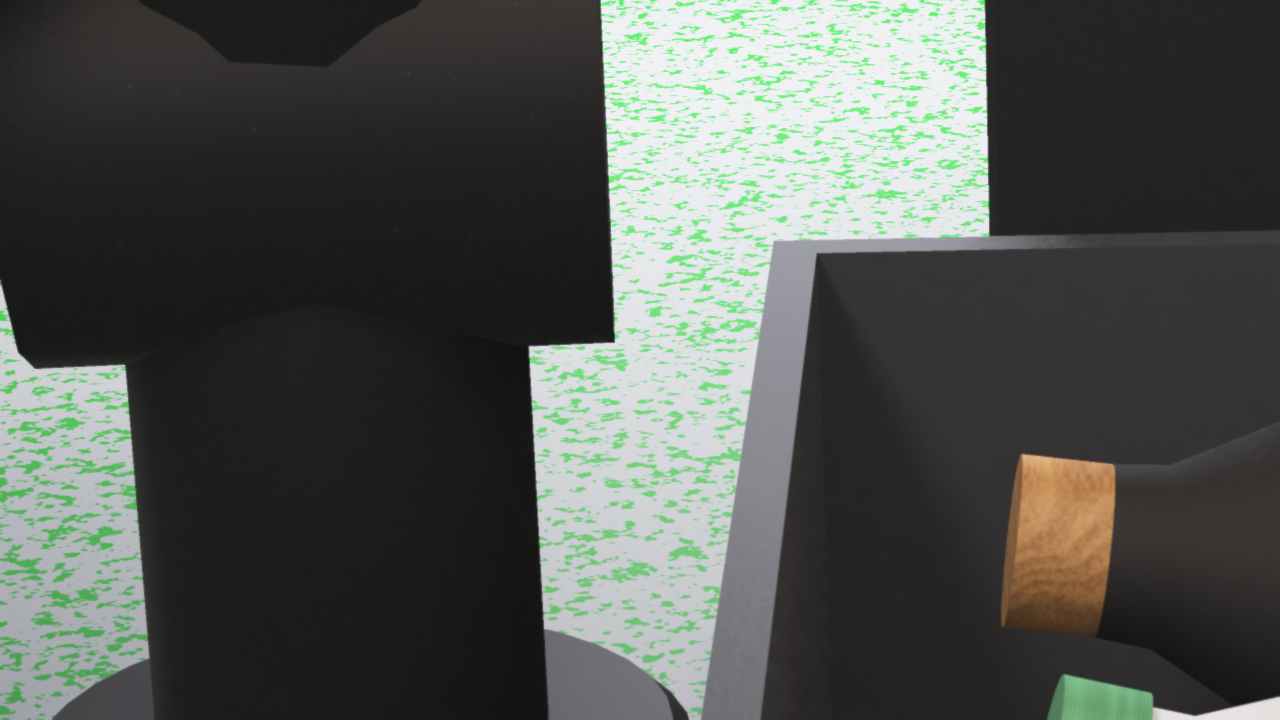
Q: The surface at [541, 462] — depth (cm)? Digits only.
A: 119.1
Q: Depth reading at the surface at [839, 343] (cm)? Digits only.
A: 95.4
Q: What's the distance to the surface at [1057, 333] from the camera position (cm)? Digits only.
A: 94.9
Q: Estimate the distance from the camera to the surface at [319, 79]. I need it in cm. Digits only.
A: 84.4
Q: The surface at [545, 355] — depth (cm)? Digits only.
A: 127.4
